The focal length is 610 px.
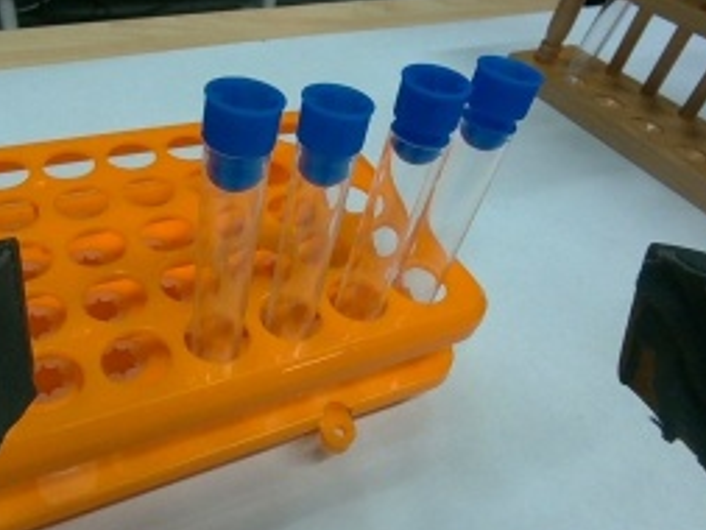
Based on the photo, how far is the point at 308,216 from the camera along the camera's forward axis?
14.8cm

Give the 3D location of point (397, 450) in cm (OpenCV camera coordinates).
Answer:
(1.4, 6.2, 20.8)

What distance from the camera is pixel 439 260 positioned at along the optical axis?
184 mm

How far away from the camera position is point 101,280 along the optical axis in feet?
0.554

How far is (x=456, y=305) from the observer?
19.3cm

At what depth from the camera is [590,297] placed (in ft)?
0.940

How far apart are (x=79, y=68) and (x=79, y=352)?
9.99 inches

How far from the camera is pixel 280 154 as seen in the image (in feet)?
0.765

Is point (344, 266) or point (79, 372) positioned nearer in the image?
point (79, 372)

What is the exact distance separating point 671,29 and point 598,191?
31.7cm

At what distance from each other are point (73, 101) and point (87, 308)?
0.197m

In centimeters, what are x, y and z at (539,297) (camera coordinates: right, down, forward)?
(8.0, 1.4, 27.9)

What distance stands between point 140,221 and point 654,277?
151 mm

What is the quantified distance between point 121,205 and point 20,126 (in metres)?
0.142

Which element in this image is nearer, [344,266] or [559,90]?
[344,266]

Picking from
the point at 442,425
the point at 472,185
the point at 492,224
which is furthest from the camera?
the point at 492,224

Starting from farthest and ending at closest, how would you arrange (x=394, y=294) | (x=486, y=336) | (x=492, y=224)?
(x=492, y=224) → (x=486, y=336) → (x=394, y=294)

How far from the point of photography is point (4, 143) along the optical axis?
0.907 ft

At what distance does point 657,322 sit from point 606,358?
18.8 cm

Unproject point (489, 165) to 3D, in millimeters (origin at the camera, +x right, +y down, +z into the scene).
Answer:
(35, -26, 165)

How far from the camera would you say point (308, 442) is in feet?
0.663

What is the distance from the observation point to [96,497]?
0.508 feet

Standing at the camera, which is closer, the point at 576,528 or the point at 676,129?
the point at 576,528
